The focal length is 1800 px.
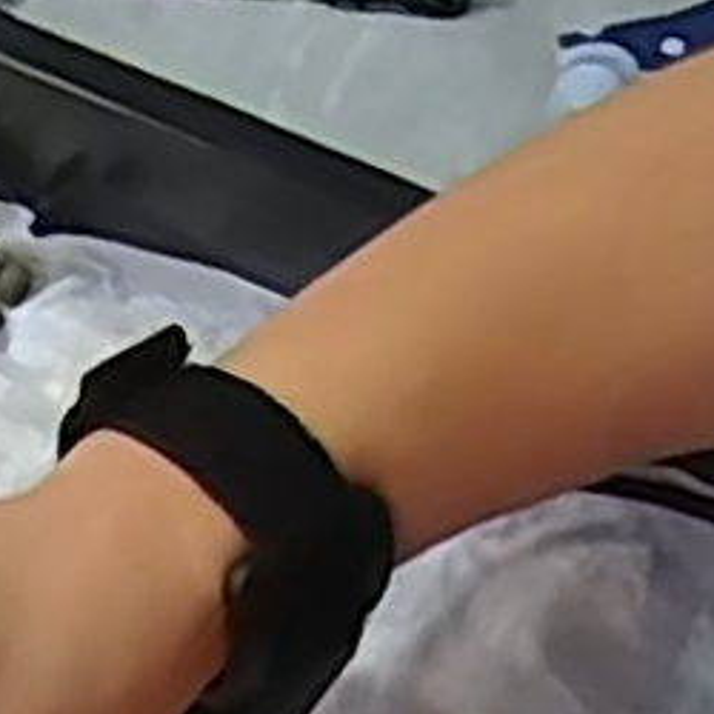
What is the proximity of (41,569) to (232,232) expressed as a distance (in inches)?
7.02

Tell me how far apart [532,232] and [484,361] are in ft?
0.091

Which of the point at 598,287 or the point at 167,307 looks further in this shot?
the point at 167,307

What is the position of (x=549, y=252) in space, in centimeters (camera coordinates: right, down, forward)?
(3.5, -1.9, 33.0)

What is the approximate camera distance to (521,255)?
1.081 ft

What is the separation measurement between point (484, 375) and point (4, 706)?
106mm

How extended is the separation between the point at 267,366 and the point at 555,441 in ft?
0.177

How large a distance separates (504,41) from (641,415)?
10.10 inches

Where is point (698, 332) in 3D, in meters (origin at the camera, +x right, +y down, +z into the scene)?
(0.062, -0.005, 0.337)

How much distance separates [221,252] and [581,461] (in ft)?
0.459

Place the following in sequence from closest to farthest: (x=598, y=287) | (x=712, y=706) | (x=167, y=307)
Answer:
(x=598, y=287)
(x=712, y=706)
(x=167, y=307)

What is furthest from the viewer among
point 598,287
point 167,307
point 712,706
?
point 167,307

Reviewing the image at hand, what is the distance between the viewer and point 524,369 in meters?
0.325

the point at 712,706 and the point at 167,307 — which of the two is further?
the point at 167,307

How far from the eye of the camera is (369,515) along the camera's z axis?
1.027ft

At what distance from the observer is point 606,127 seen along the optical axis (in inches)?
13.87

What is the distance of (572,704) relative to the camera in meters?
0.401

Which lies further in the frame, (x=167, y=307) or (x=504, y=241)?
(x=167, y=307)

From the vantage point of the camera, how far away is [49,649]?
270mm

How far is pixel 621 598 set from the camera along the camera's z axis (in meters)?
0.423

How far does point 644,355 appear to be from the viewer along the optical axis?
33.4cm

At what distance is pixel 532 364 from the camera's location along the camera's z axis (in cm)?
32.5

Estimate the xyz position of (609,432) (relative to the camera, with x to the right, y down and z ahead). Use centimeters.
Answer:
(4.6, 1.4, 33.8)
